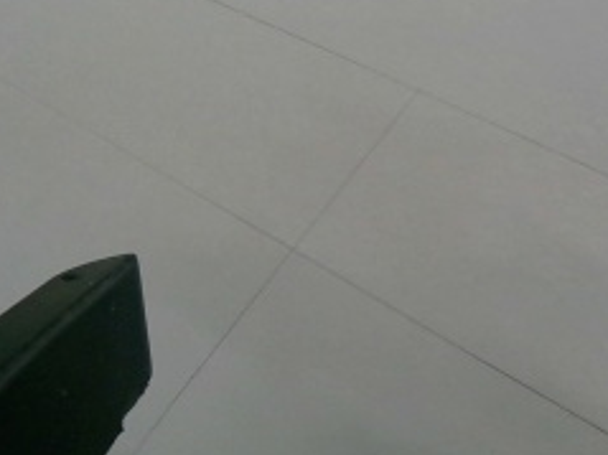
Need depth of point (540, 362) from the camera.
About 0.178 m
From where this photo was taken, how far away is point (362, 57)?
About 0.256 m
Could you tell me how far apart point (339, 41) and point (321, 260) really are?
About 0.114 m
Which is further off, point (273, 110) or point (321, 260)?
Point (273, 110)
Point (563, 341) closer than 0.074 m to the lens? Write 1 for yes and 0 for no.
0
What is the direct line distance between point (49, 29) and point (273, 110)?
About 0.129 m
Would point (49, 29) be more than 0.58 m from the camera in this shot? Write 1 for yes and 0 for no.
0
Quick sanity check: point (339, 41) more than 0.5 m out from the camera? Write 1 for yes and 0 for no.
0
